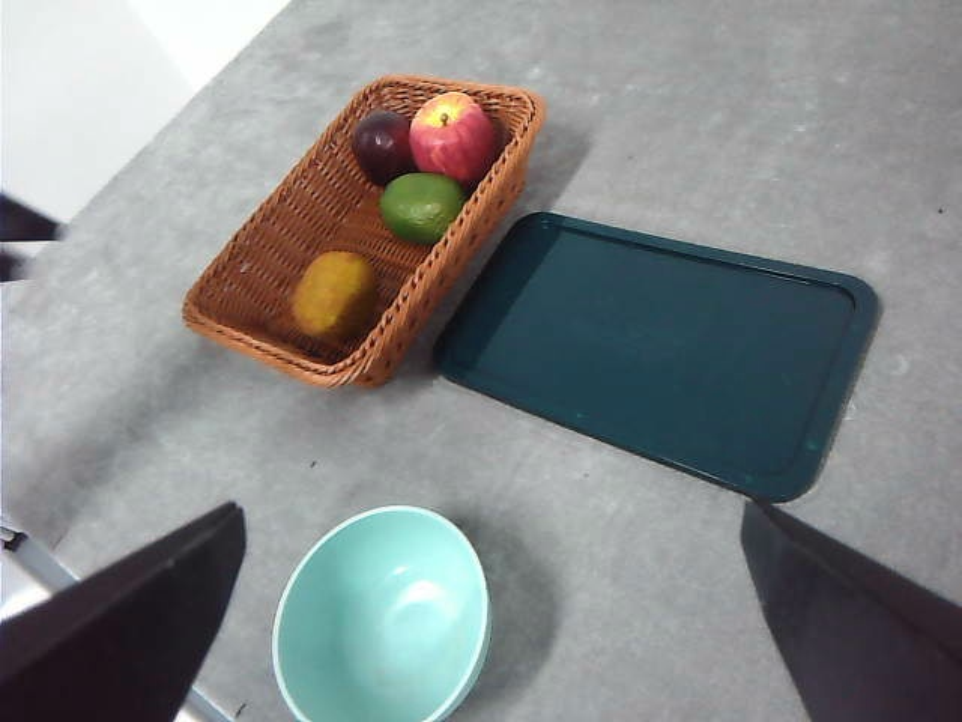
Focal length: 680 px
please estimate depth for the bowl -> Roughly 39.9 centimeters.
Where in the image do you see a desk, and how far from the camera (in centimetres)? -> (632, 542), 39.0 centimeters
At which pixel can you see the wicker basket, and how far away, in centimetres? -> (256, 310), 56.0 centimeters
